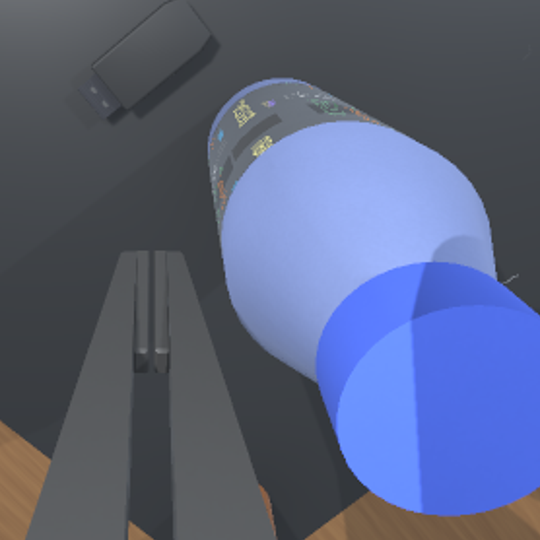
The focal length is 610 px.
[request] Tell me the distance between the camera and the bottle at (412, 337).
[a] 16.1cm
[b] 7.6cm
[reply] [b]
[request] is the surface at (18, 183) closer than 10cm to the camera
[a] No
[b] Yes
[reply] [a]
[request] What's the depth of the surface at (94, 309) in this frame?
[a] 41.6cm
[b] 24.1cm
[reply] [b]
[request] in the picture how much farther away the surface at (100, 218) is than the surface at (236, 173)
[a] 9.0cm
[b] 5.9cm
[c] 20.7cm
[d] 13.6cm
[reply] [a]
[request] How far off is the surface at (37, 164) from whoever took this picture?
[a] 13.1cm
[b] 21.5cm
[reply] [b]
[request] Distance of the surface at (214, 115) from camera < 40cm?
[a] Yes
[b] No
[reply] [a]
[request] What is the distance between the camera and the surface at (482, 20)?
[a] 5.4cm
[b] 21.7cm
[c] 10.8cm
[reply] [b]
